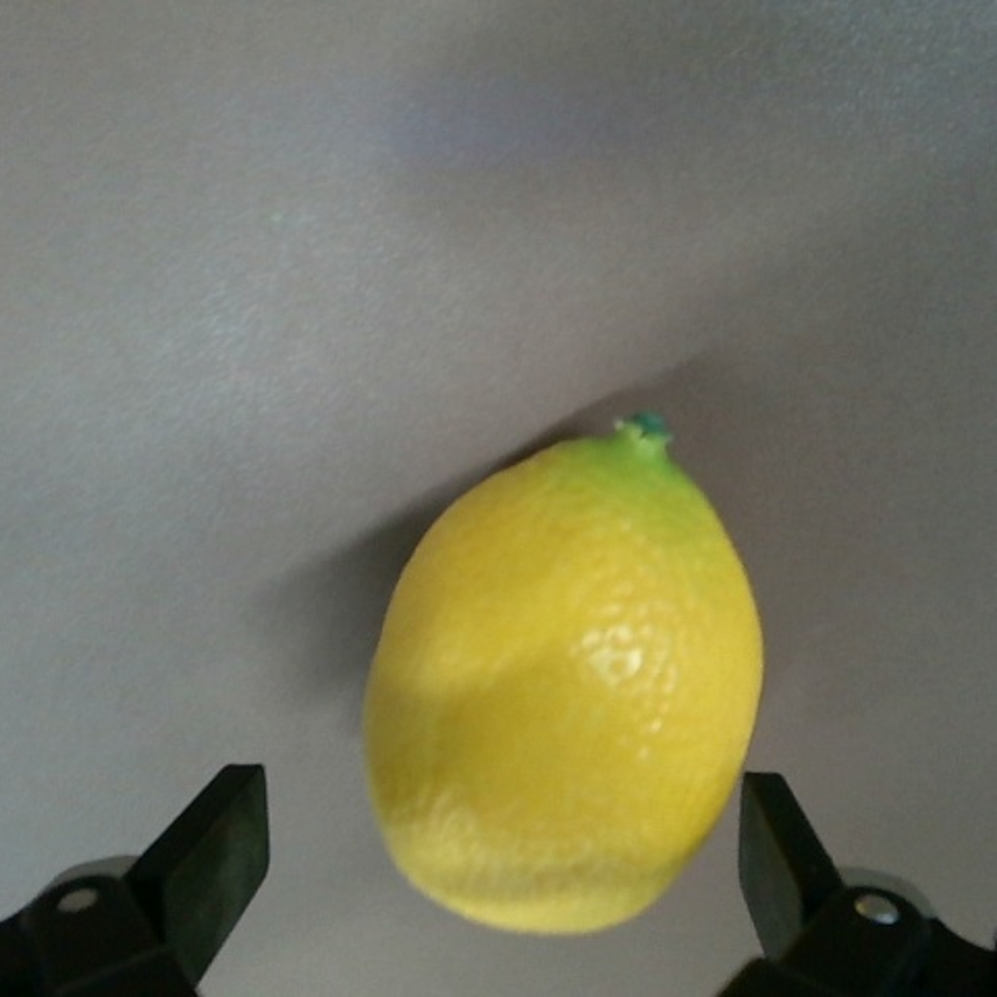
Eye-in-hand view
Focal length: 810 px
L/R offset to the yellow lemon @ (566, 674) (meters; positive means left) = -0.012
